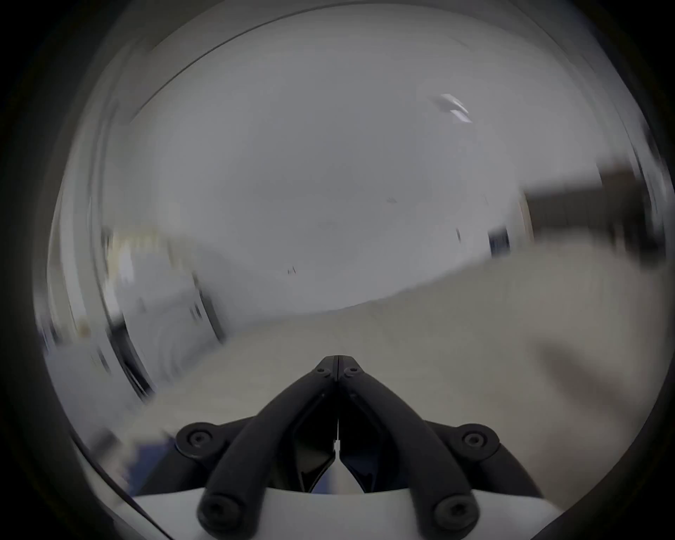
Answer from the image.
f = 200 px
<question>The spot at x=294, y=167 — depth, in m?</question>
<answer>It's 1.013m away.</answer>
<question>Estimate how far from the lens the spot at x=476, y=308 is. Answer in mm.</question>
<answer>It's about 609mm away.</answer>
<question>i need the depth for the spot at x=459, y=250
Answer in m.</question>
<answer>1.010m or so.</answer>
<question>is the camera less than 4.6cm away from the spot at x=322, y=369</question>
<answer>No.</answer>
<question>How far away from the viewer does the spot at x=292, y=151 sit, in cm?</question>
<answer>It's 99.7cm away.</answer>
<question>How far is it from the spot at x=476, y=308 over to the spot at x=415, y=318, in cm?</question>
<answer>~23.5cm</answer>
